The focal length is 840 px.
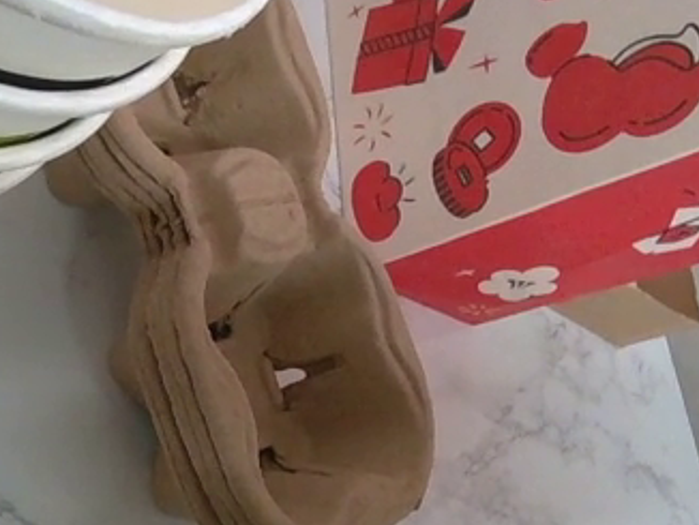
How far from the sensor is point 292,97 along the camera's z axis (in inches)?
11.58

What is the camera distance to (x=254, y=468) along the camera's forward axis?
0.218m

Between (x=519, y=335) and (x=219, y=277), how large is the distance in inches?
11.95

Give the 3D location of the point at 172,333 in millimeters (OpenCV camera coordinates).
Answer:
(-47, 19, 218)

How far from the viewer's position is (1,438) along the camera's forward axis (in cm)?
22.8

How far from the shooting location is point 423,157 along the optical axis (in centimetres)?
38.7

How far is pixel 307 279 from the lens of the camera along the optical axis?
11.50 inches

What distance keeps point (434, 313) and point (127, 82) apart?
1.137ft

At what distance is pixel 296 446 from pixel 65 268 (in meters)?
0.101

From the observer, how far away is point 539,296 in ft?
1.370

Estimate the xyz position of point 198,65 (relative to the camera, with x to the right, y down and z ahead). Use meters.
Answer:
(-0.055, -0.071, 0.303)

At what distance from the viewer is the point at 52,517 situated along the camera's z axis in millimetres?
233

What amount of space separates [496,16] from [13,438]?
27.1 cm

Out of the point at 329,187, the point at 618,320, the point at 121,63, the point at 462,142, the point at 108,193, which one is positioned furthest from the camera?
the point at 618,320

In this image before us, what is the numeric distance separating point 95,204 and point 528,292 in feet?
0.713

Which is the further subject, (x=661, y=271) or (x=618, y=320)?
(x=618, y=320)

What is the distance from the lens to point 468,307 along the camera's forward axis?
16.99 inches

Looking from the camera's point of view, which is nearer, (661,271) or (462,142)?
(462,142)

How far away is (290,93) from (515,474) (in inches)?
10.33

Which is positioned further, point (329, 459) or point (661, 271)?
point (661, 271)

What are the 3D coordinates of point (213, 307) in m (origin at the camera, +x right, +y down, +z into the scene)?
(-0.043, 0.014, 0.263)

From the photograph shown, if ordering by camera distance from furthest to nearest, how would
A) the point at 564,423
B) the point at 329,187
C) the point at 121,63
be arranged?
the point at 564,423 → the point at 329,187 → the point at 121,63

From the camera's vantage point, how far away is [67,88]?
102mm
